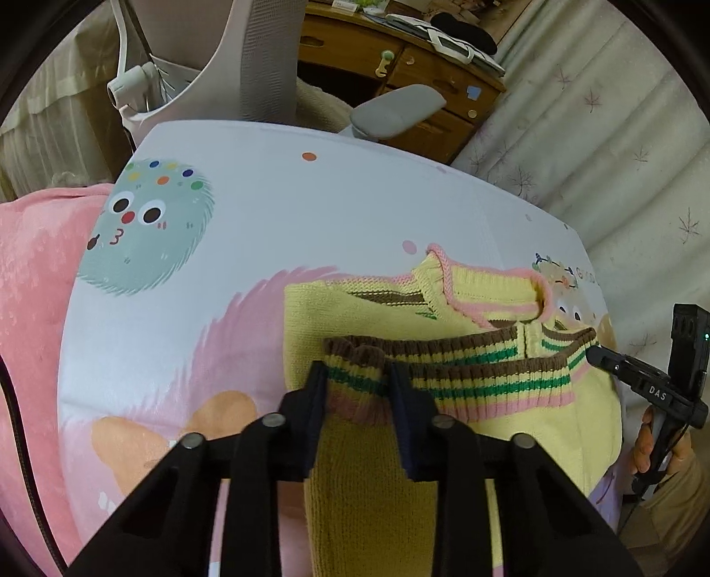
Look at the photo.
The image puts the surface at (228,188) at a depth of 17 centimetres.
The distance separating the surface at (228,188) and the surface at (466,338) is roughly 19 centimetres.
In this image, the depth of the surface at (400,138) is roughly 78 centimetres.
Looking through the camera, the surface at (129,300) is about 12 centimetres away.
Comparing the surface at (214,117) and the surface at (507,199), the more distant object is the surface at (507,199).
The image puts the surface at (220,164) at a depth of 18 centimetres.
